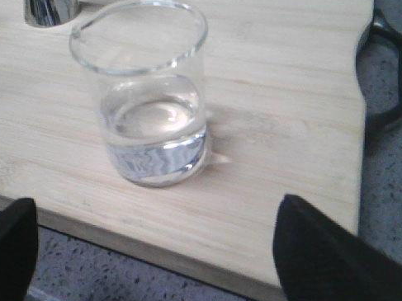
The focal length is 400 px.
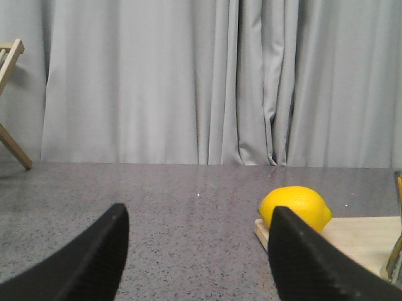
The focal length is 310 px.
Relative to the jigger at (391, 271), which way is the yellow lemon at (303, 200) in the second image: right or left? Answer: left
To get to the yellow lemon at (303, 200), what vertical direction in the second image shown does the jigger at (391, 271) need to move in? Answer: up
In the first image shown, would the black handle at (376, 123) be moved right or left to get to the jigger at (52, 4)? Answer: left
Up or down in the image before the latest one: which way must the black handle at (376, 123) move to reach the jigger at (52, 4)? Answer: up
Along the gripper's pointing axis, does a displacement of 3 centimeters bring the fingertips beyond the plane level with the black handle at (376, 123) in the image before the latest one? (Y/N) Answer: N
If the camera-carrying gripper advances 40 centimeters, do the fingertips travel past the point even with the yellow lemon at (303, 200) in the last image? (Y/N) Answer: Y
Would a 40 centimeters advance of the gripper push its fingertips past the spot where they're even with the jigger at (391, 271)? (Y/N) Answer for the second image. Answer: Y
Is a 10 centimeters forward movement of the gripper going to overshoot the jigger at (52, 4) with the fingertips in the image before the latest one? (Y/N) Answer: N
